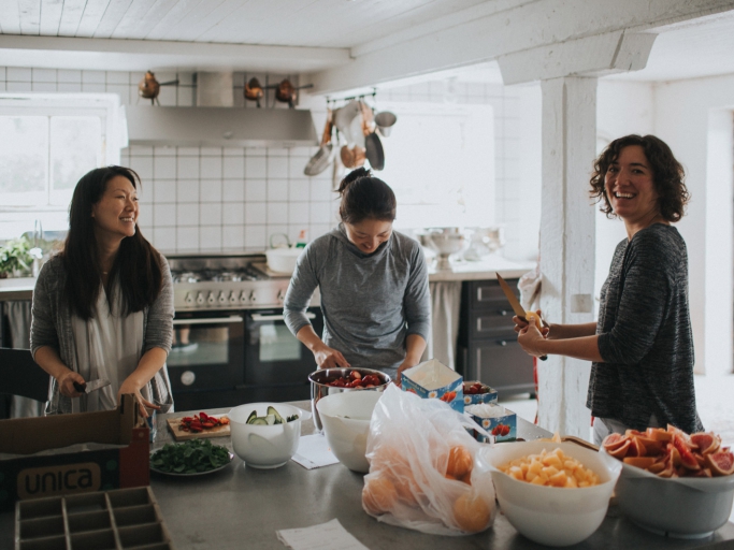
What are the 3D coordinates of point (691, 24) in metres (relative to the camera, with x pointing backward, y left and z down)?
(-2.35, -1.00, -0.77)

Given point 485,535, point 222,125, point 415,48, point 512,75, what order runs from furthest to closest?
point 222,125 → point 415,48 → point 512,75 → point 485,535

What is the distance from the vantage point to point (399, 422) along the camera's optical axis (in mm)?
1599

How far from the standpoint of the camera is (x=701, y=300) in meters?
5.46

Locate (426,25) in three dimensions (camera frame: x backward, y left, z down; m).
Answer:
(-3.53, -0.27, -1.14)

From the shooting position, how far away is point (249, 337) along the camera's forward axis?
440 cm

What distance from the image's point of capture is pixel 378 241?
2494 mm

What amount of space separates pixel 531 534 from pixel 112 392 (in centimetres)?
135

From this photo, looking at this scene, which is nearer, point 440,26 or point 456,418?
point 456,418

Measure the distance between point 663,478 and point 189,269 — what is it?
3.84m

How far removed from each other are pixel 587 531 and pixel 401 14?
2498mm

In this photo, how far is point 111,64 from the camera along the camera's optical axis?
4436mm

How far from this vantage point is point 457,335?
15.9 ft

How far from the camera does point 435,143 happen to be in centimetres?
560

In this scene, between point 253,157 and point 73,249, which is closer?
point 73,249

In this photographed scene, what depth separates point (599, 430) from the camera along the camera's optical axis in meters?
2.10

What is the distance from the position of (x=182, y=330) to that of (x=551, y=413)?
2.08m

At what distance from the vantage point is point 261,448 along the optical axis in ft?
5.83

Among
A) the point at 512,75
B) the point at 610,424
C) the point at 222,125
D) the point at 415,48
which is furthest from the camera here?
the point at 222,125

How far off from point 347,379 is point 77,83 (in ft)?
11.2

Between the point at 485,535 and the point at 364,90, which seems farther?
the point at 364,90

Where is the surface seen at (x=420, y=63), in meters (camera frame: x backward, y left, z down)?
(-3.66, -0.26, -1.00)

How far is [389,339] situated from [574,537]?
1.27m
